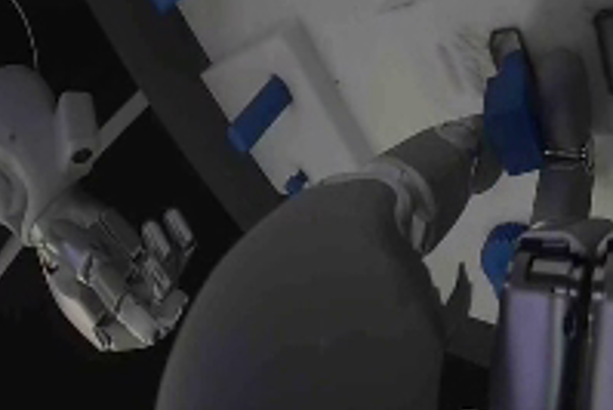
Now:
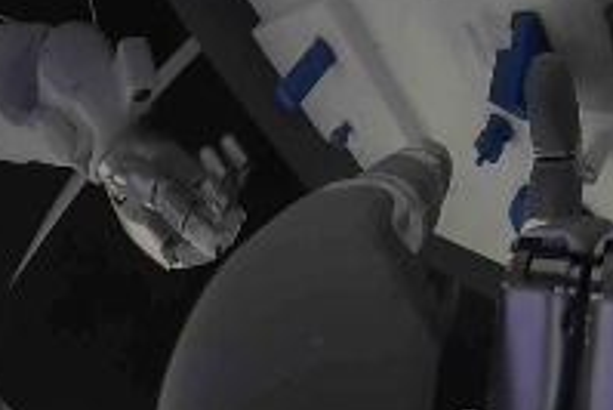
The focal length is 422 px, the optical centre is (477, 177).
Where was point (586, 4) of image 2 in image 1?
[573, 14]
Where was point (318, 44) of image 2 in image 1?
[273, 83]
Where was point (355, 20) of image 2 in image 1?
[314, 54]
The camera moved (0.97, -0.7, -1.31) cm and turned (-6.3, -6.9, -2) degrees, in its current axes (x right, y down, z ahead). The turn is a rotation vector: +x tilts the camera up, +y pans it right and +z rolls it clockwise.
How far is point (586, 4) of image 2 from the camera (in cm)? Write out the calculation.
In image 1: (573, 14)
Lens distortion: too large to triangulate
Depth by eye ≈ 12.0 cm
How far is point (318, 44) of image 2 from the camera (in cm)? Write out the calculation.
In image 1: (273, 83)
Lens distortion: too large to triangulate
Depth by eye ≈ 23.4 cm
